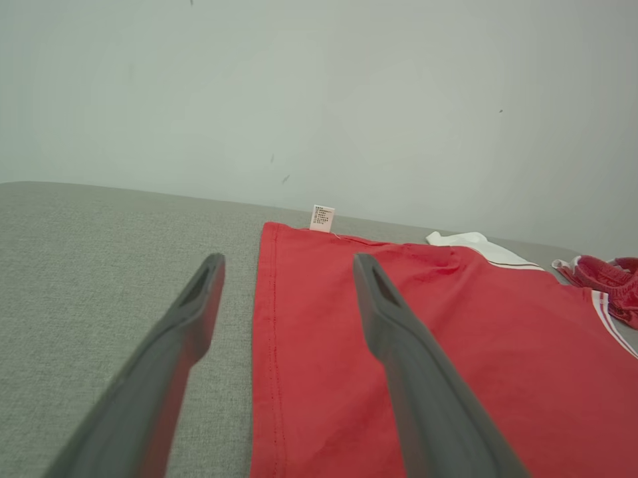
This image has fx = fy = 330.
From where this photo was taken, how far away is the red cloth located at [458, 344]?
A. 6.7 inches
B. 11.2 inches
B
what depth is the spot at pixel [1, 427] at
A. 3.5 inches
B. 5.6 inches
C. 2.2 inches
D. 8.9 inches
B
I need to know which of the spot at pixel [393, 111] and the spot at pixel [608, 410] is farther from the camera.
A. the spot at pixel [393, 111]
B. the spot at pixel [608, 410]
A
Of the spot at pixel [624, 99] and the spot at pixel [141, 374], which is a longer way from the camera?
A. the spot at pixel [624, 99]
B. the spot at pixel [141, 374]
A
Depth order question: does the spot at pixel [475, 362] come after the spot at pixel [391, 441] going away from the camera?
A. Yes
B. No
A
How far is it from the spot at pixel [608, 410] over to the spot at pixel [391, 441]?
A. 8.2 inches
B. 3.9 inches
A
